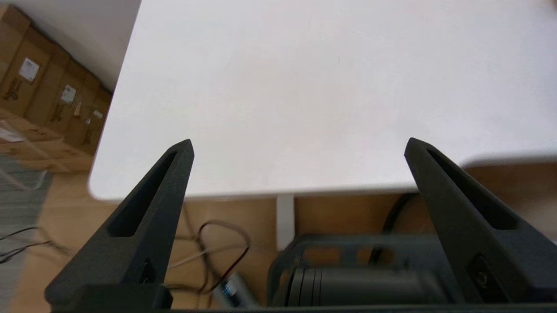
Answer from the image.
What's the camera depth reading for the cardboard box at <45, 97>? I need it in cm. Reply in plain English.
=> In this image, the depth of the cardboard box at <45, 97> is roughly 93.5cm.
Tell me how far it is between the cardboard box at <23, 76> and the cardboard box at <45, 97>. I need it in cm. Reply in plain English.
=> The cardboard box at <23, 76> and the cardboard box at <45, 97> are 8.8cm apart.
